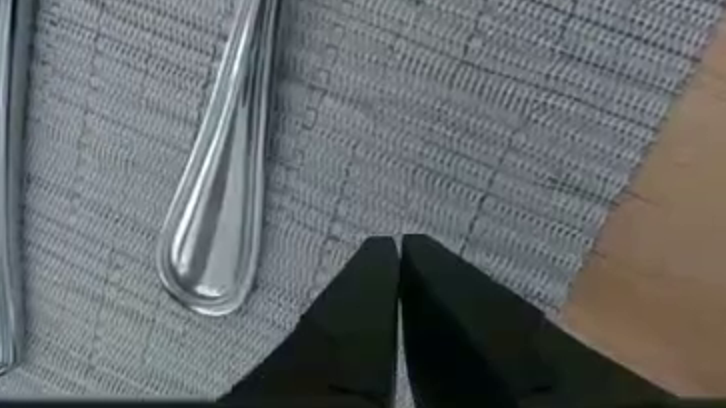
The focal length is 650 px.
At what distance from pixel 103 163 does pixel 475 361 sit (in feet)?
0.294

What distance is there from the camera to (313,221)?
0.122 m

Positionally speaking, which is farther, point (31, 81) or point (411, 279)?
point (31, 81)

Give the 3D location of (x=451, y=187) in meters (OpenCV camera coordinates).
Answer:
(0.015, -0.003, 0.113)

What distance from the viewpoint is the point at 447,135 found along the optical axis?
0.360 ft

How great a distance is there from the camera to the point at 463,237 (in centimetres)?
11.6

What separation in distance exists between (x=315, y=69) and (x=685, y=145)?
6.0cm

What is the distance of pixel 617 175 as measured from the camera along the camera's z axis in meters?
0.106

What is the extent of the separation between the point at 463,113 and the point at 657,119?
0.097 ft

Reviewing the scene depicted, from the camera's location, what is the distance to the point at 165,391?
146 millimetres

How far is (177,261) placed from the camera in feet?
0.433

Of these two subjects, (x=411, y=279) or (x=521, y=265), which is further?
(x=521, y=265)

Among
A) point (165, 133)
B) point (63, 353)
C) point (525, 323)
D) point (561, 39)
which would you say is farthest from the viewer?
point (63, 353)

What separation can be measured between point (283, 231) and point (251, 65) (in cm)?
3.2

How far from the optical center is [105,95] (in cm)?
12.1

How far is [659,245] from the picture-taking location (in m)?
0.108

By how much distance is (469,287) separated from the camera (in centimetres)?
8.4

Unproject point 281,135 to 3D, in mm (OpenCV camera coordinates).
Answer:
(-15, -13, 117)

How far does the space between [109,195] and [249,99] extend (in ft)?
0.125

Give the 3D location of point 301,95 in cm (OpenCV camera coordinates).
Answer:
(-1.1, -1.9, 11.3)

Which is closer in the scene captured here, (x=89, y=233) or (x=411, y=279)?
(x=411, y=279)

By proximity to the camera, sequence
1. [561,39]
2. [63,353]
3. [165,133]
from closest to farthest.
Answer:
[561,39]
[165,133]
[63,353]
